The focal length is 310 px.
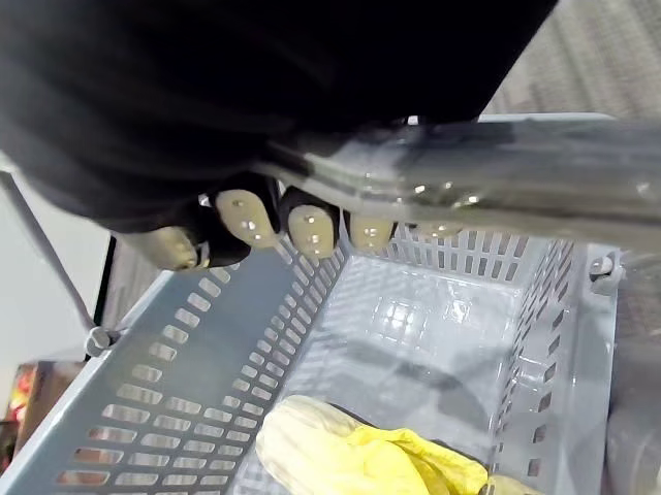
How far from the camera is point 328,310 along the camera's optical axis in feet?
1.28

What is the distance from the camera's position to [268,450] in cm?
30.3

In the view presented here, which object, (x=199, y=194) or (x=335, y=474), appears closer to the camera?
(x=199, y=194)

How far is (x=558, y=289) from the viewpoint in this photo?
0.20m

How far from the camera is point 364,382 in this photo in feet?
1.11

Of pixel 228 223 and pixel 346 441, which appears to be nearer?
pixel 228 223

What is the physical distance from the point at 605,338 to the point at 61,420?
0.28 metres

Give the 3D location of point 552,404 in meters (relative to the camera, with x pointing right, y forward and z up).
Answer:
(0.110, 0.150, -0.070)

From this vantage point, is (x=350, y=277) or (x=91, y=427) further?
(x=350, y=277)

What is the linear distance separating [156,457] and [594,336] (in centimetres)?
28.6

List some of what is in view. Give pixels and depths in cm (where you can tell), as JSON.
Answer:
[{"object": "handle", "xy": [485, 190], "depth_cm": 4.7}, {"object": "yellow vegetable", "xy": [351, 454]}]

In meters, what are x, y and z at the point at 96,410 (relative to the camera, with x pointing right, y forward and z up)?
(-0.139, 0.191, -0.094)

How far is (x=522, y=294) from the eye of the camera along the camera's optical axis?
1.038 feet

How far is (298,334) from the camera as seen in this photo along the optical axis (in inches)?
14.28

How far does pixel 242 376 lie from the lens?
0.29 m

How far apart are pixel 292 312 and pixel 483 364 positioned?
19.9 cm

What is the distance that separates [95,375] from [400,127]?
0.22 m

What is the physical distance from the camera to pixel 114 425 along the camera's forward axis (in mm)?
200
